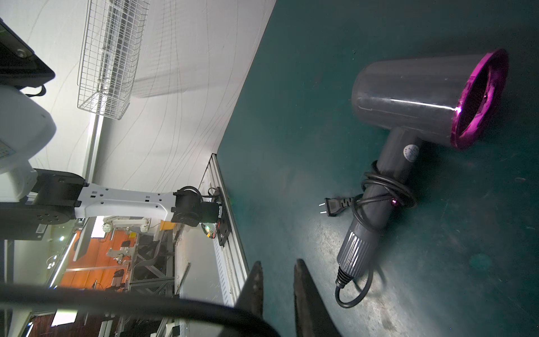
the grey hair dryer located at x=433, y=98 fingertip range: 189 millimetres
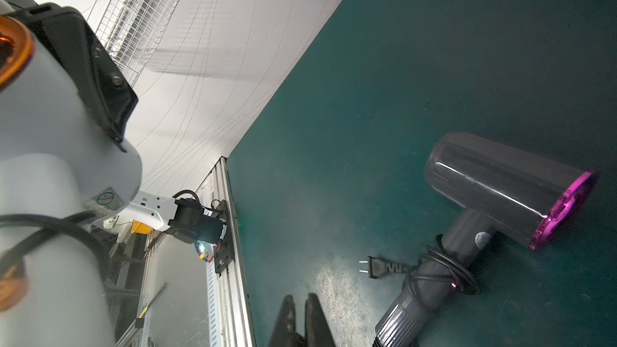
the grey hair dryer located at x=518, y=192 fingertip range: 220 millimetres
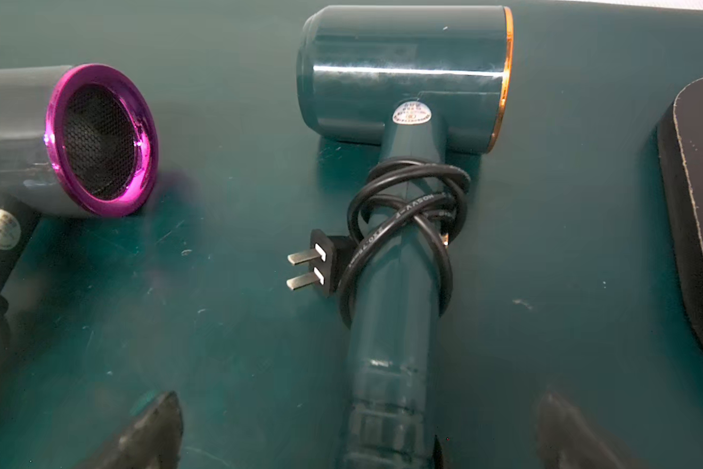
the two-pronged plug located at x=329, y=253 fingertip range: 84 millimetres
